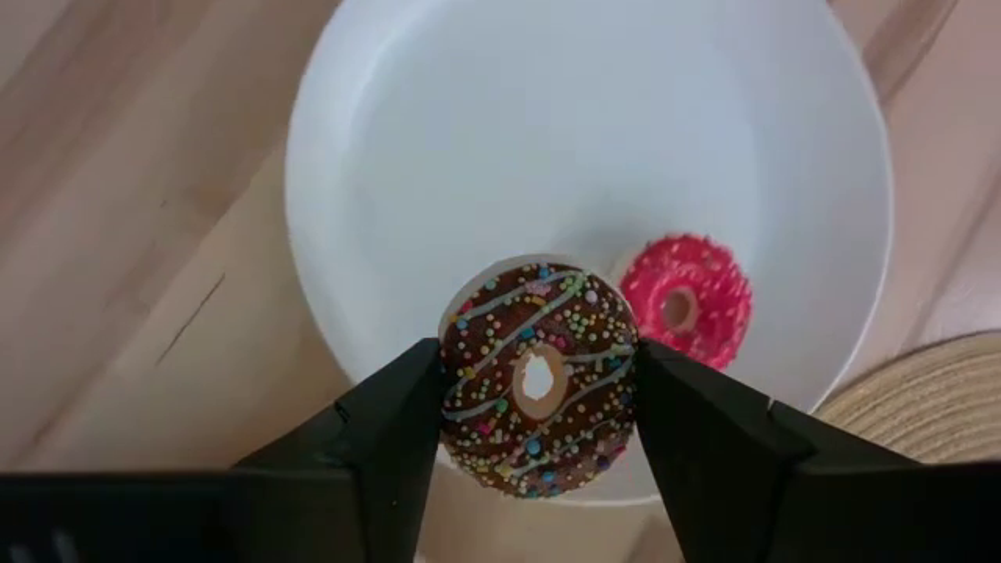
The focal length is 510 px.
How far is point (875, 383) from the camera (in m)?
0.193
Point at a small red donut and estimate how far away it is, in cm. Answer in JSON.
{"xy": [685, 301], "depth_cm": 16.5}
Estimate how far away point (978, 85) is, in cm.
20.6
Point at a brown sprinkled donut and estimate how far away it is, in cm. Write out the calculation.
Location: (538, 380)
Edges: (538, 257), (538, 496)
Span in pixels = 496 - 257 = 239 px
Physical span ≈ 4.8 cm
Depth = focal length * physical span / span in pixels = 510 * 4.8 / 239 = 10.2 cm
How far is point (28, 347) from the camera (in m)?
0.155
